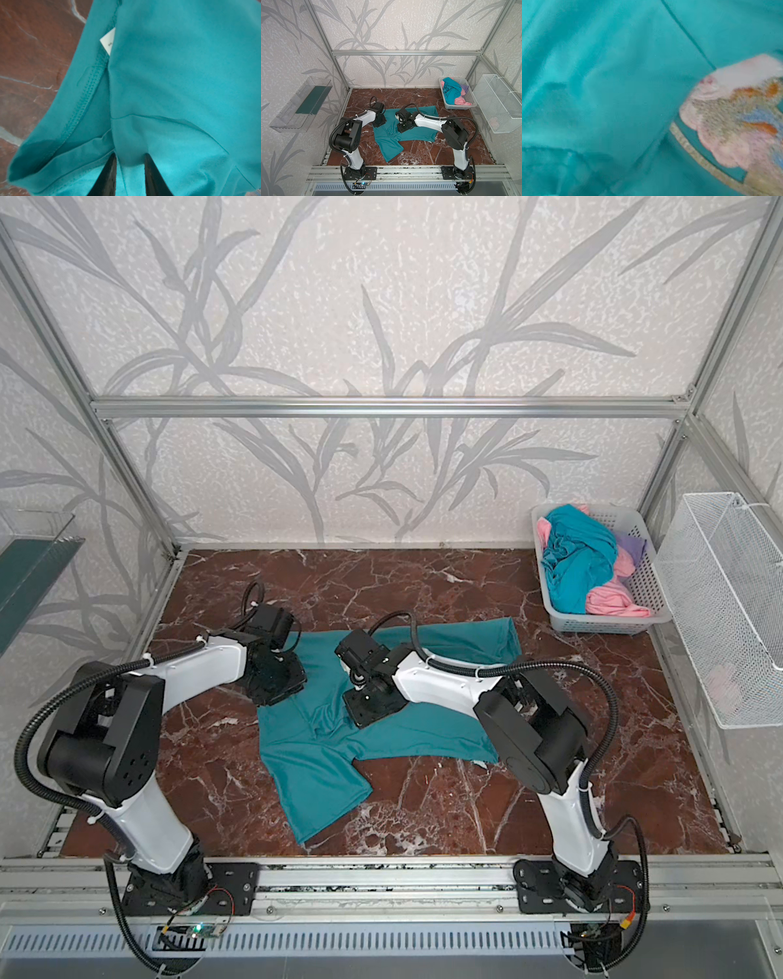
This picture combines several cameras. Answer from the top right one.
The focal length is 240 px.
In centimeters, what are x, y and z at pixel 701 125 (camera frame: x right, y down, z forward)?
(1.8, 1.0, 10.8)

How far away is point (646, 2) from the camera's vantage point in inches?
3.56

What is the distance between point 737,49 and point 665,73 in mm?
26

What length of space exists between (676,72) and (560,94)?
47 millimetres

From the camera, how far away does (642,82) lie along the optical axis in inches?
3.79

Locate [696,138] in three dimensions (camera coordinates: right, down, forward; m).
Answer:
(0.016, 0.015, 0.109)

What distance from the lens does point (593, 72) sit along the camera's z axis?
0.09 m

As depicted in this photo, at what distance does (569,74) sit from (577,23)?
0.76 inches

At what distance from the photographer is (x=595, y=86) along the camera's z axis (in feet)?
0.31

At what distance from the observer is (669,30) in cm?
9.4

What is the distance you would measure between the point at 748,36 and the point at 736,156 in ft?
0.15

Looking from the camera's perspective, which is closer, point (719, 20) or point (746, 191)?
point (719, 20)

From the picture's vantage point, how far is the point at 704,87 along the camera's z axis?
105 millimetres

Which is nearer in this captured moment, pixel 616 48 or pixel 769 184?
pixel 616 48

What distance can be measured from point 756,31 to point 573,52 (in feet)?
0.22

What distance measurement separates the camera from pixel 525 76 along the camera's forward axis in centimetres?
9.1

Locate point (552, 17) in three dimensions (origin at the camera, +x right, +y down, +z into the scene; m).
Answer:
(-0.039, -0.029, 0.087)

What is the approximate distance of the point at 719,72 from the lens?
104mm

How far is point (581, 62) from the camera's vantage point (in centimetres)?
9.3

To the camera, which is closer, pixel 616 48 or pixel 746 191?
pixel 616 48
